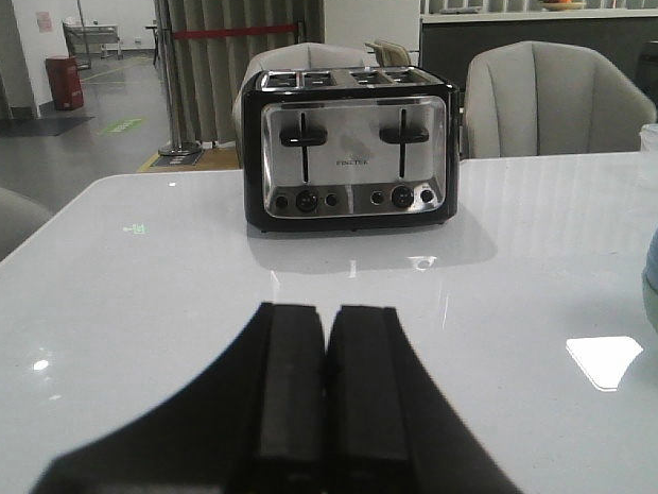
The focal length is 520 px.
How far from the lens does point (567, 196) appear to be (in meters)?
0.754

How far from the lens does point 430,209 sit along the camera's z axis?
0.634 meters

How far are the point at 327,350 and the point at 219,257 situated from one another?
1.677 ft

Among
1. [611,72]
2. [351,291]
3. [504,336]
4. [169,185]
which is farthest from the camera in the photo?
[611,72]

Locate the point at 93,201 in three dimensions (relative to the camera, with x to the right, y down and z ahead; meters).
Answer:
(-0.355, -0.069, 0.788)

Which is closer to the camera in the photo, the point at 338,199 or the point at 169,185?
the point at 338,199

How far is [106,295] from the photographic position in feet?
1.729

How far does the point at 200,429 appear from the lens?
0.070 m

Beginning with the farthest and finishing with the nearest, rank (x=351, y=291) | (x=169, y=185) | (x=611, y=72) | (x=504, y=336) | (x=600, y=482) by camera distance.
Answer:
(x=611, y=72) → (x=169, y=185) → (x=351, y=291) → (x=504, y=336) → (x=600, y=482)

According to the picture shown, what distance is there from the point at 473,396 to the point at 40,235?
570 mm

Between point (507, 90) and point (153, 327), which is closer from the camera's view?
point (153, 327)

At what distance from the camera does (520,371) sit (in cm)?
40.3

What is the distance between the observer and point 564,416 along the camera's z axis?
360 millimetres

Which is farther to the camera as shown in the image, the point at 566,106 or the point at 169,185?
the point at 566,106

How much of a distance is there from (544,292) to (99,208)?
60.6cm

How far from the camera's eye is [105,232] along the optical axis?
679 mm

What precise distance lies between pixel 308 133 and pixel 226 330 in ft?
0.812

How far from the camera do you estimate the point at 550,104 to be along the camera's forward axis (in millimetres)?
1385

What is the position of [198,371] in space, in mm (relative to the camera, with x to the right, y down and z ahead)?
(-102, 97, 415)

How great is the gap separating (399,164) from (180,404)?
55.8cm

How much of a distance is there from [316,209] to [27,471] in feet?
1.257

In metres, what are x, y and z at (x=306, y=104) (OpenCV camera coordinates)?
(-0.026, -0.160, 0.578)

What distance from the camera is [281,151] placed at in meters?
0.597
